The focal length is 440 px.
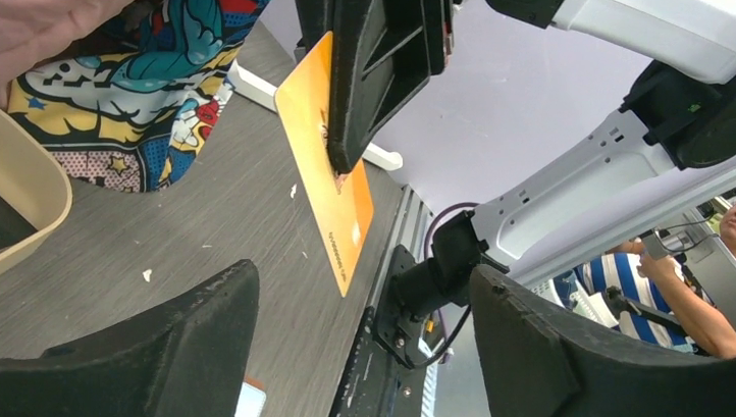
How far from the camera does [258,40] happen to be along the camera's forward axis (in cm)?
68.7

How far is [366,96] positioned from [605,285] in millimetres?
1528

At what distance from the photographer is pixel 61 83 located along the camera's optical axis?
314mm

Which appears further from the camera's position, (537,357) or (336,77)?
(336,77)

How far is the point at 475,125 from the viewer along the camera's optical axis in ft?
2.52

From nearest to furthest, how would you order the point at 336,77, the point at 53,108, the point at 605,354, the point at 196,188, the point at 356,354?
the point at 605,354 → the point at 336,77 → the point at 53,108 → the point at 196,188 → the point at 356,354

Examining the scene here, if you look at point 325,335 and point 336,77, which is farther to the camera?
point 325,335

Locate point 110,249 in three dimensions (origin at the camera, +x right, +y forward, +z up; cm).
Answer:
(-18.1, 30.7, -2.9)

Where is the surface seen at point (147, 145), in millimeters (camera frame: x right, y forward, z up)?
(-173, 345, 49)

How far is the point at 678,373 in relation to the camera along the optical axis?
48 millimetres

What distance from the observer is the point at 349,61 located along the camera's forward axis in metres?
0.15

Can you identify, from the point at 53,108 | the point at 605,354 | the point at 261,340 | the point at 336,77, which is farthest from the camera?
the point at 261,340

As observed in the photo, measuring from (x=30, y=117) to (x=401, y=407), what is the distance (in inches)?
16.12

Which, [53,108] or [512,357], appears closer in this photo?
[512,357]

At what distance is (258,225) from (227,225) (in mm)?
39

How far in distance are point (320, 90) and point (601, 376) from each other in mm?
118

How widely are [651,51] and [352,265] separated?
0.30 metres

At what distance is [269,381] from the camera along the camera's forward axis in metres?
0.35

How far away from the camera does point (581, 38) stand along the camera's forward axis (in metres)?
0.67

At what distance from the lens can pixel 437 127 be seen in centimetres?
78.3

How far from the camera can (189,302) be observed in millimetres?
102

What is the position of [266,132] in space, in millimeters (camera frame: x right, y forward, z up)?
(-127, 555, 96)

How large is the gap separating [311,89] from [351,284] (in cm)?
39.7
